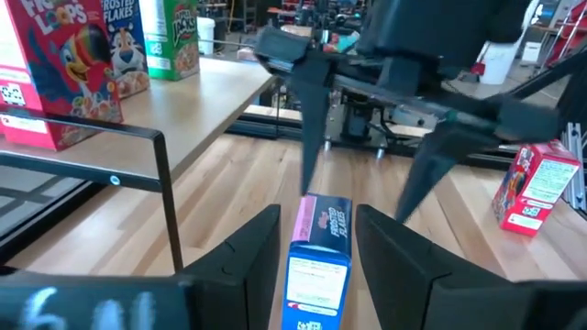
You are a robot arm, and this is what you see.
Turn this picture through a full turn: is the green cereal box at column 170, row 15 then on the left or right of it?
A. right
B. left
B
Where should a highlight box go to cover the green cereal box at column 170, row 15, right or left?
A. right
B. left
B
